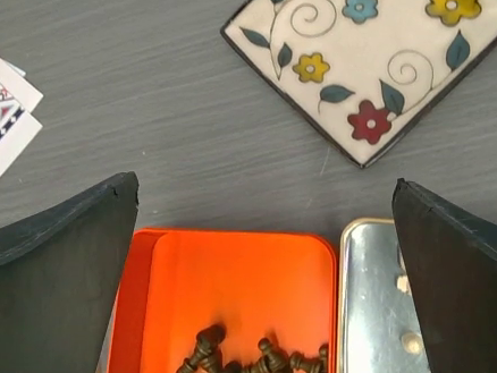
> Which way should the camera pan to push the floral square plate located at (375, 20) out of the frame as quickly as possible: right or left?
left
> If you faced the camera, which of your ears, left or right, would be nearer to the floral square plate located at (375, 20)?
left
